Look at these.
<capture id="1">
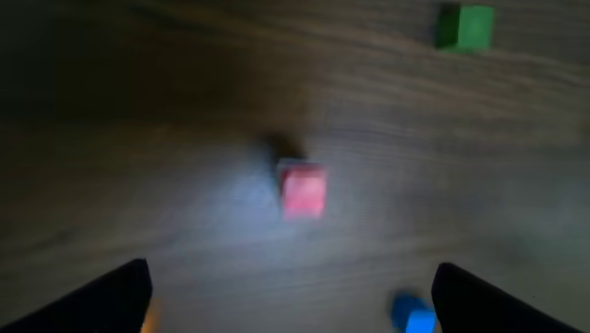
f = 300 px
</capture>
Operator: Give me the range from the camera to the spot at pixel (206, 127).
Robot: about 219 millimetres
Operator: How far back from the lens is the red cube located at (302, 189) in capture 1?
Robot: about 194 millimetres
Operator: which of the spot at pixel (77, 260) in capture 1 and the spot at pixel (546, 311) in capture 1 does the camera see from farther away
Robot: the spot at pixel (546, 311) in capture 1
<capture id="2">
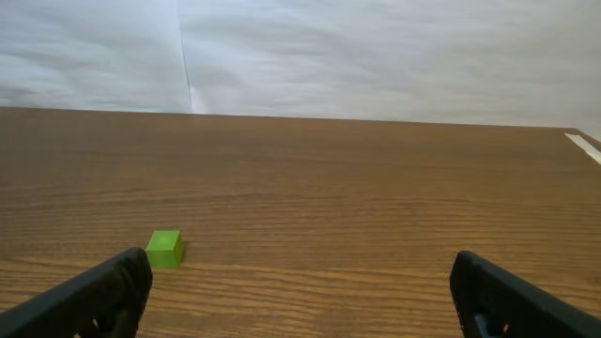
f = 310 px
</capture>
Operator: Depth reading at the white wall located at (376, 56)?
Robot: about 570 millimetres
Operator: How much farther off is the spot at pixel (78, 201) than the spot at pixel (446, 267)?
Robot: about 74 millimetres
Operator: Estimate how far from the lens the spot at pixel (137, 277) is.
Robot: about 90 millimetres
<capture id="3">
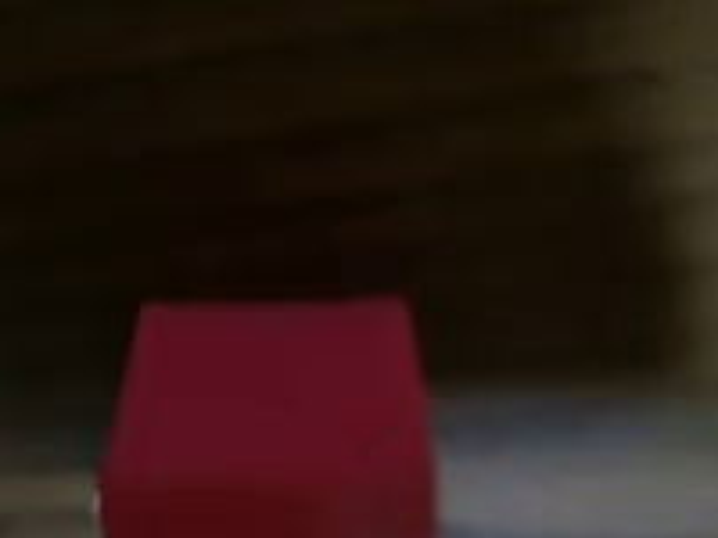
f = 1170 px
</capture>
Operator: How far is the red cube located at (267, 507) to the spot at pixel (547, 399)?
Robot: about 39 millimetres
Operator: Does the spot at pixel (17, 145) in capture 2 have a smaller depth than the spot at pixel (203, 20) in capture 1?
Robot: no
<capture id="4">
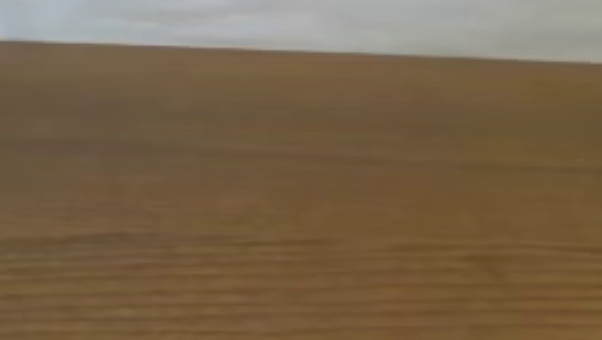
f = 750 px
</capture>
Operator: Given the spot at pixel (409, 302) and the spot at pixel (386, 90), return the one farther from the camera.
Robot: the spot at pixel (386, 90)
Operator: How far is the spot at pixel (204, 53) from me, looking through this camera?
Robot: about 622 millimetres
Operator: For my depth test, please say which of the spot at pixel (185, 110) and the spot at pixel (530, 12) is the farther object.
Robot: the spot at pixel (530, 12)
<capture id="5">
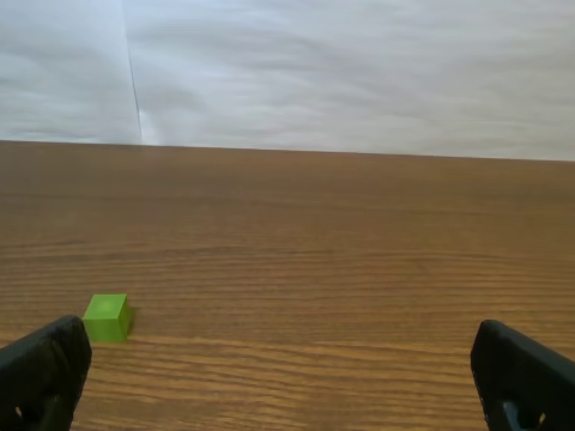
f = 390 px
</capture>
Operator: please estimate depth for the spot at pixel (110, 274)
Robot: about 369 millimetres
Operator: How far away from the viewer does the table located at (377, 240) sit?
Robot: about 434 millimetres
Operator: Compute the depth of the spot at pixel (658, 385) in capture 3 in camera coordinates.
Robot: about 120 millimetres
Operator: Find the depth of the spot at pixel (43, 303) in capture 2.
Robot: about 66 millimetres
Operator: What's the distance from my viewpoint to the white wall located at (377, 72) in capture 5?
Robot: about 576 millimetres
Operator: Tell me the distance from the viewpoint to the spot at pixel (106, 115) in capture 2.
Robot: about 619 millimetres
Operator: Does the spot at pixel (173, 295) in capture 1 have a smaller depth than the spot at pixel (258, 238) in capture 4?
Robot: yes
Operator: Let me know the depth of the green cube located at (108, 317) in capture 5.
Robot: about 292 millimetres
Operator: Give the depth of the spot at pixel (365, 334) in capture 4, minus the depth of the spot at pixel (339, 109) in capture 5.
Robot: -252 millimetres
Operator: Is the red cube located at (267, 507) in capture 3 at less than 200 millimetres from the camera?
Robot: yes
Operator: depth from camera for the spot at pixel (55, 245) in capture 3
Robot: about 109 millimetres
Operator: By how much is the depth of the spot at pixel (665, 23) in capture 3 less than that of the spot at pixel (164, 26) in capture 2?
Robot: 449 millimetres
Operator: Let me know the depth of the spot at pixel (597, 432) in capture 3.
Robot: about 122 millimetres
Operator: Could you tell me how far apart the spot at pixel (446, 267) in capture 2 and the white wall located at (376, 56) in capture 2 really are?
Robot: about 403 millimetres
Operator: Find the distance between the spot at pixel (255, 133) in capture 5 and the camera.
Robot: about 628 millimetres
